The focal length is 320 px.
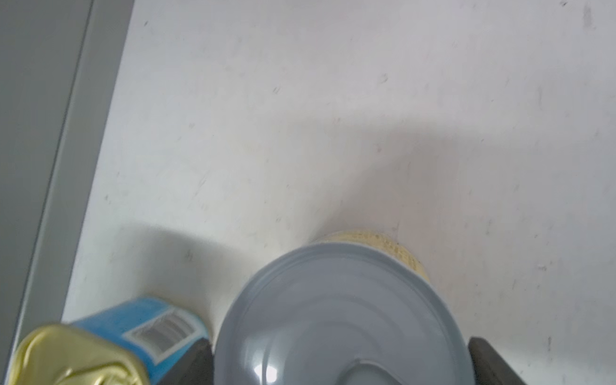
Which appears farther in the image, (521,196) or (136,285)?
(136,285)

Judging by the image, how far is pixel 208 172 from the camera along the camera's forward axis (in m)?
0.168

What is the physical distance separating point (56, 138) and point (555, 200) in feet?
0.771

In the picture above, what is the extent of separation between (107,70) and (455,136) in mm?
184

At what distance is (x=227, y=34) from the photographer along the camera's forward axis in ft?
0.557

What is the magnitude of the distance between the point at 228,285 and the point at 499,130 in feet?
0.490

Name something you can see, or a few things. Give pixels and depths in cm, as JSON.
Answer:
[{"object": "SPAM tin", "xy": [70, 383], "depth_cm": 12.2}]

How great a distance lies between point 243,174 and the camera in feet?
0.538

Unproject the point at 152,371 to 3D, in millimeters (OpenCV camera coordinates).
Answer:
(-55, 60, 120)

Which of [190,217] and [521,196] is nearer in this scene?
[521,196]

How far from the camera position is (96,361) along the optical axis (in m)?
0.120

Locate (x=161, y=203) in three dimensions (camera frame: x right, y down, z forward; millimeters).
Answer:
(-76, 6, 173)

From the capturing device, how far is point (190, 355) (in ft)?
0.284

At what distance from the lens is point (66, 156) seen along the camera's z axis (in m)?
0.167

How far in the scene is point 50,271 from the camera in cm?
17.3

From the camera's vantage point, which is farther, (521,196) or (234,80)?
(234,80)

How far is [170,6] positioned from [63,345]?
157 mm

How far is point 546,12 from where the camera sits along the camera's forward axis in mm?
137
